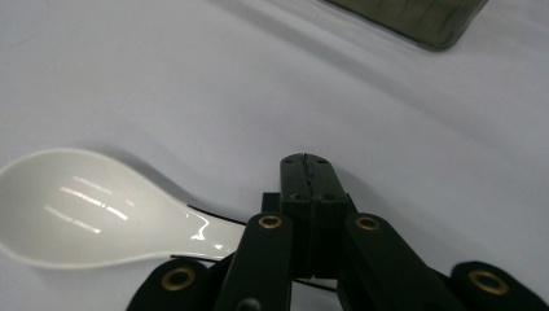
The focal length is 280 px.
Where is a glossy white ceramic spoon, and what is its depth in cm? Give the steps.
Position in the image: (88, 217)
Edge pixels: (121, 163), (121, 261)
Span in the image = 261 - 163 = 98 px
Physical span ≈ 3.2 cm
Distance = focal length · physical span / span in the image = 280 · 3.2 / 98 = 9.1 cm
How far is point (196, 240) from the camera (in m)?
0.09
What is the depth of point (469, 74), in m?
0.12
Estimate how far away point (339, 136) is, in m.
0.12
